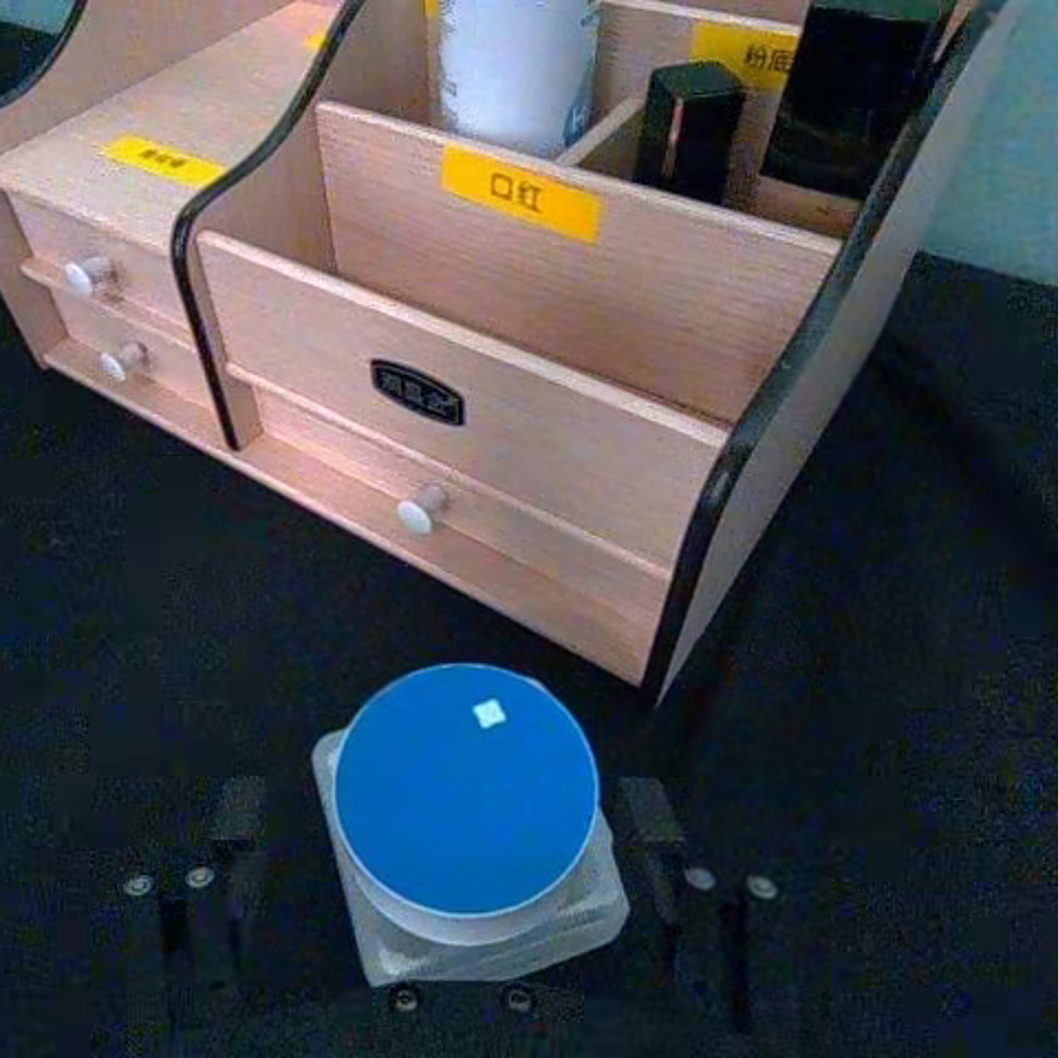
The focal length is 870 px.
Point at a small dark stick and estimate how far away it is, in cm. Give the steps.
Pixel: (688, 120)
Opposite edges: (642, 119), (733, 137)
Span in the image = √((733 - 642)² + (137 - 119)²) = 93 px
True span ≈ 2.4 cm
Depth = focal length × true span / span in the image = 870 × 2.4 / 93 = 22.5 cm
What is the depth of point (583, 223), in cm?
23.3
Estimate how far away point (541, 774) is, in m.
0.161
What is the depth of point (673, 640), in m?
0.211
